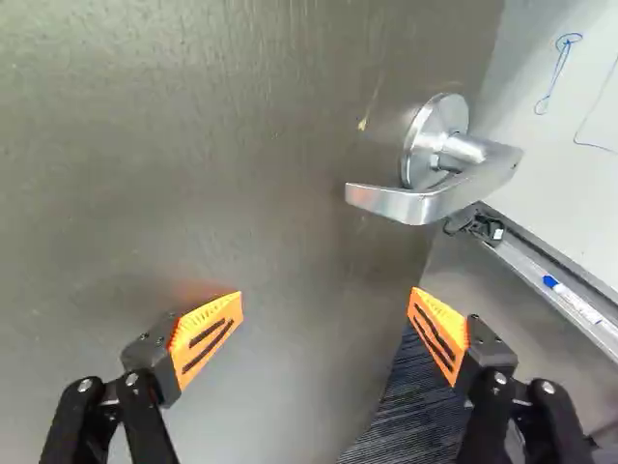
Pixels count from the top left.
Depth estimate for the surface at (x=441, y=257), please. I need it in meters. Return JSON.

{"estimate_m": 1.079}

Estimate the camera's range to the surface at (x=405, y=446). I need it in meters. Return JSON.

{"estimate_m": 0.794}

Please tell me the depth of the surface at (x=535, y=450) as seen from the camera. I need it in meters. Return JSON.

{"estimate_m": 0.088}

Compute the depth of the surface at (x=528, y=159) in camera coordinates. I need it in meters. Return JSON.

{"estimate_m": 0.535}

Is the surface at (x=483, y=250) or the surface at (x=140, y=450) the nearer one? Return JSON.

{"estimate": "surface at (x=140, y=450)"}

How far away does the surface at (x=526, y=85) sit from the point where this was shot? I need it in meters. Return JSON.

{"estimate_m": 0.510}

